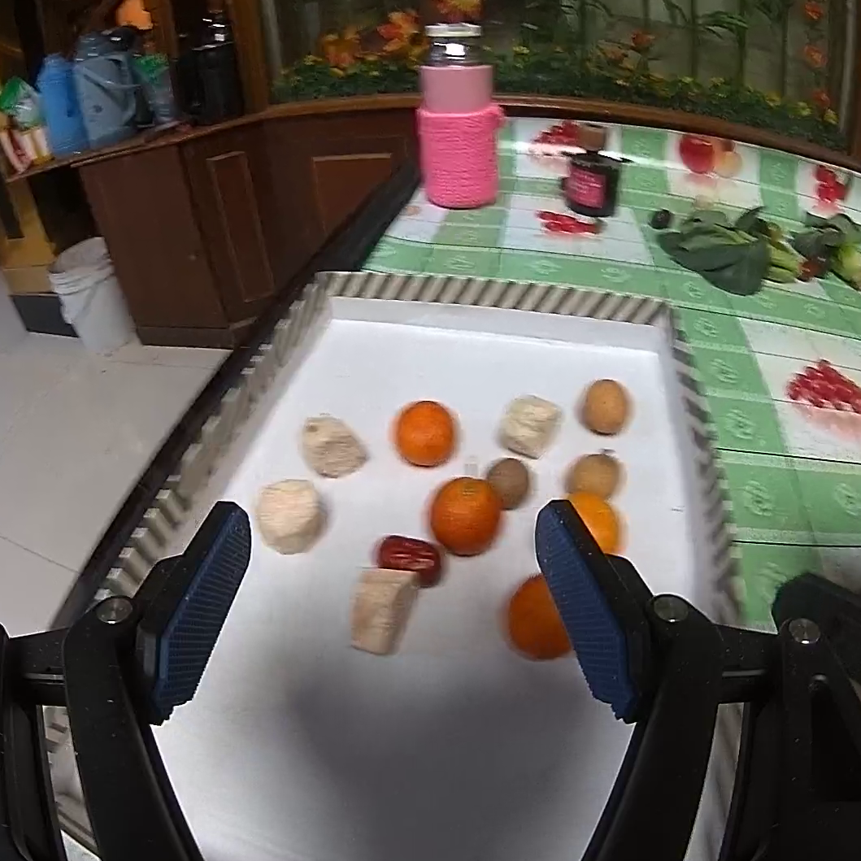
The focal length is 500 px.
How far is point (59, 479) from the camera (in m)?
1.23
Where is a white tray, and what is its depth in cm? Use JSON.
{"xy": [450, 767], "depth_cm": 13.1}
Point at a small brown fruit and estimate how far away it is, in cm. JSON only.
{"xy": [608, 406], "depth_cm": 22.7}
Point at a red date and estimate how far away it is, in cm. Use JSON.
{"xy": [396, 554], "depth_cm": 18.6}
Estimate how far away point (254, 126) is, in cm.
126.2
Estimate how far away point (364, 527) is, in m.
0.21
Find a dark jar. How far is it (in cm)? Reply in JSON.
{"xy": [589, 187], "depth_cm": 44.1}
